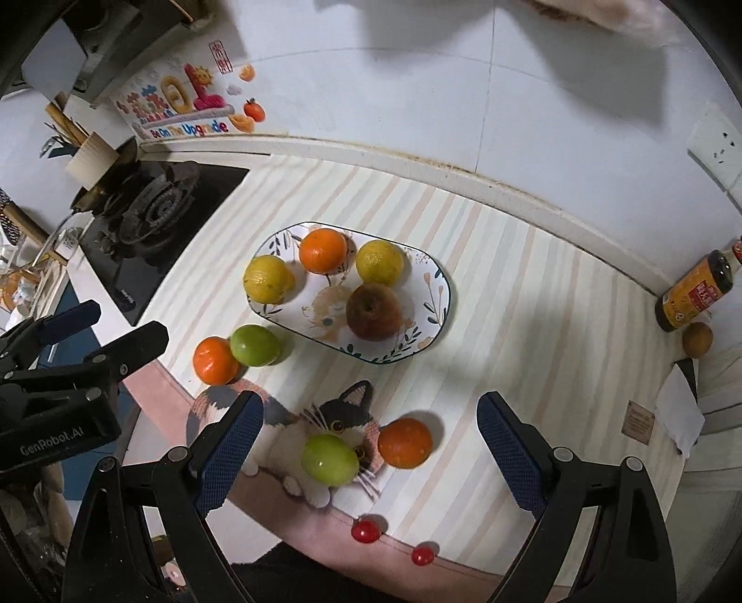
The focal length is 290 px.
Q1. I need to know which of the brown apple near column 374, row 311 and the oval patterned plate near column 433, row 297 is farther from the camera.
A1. oval patterned plate

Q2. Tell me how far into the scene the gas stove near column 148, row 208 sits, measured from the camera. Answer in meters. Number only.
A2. 0.514

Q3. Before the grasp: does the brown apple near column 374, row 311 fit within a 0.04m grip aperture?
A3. nope

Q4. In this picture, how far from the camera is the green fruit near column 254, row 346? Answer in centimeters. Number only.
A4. 31.4

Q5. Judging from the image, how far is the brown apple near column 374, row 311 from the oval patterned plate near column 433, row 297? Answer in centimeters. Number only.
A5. 9.0

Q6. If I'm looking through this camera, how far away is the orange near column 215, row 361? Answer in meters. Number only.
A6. 0.313

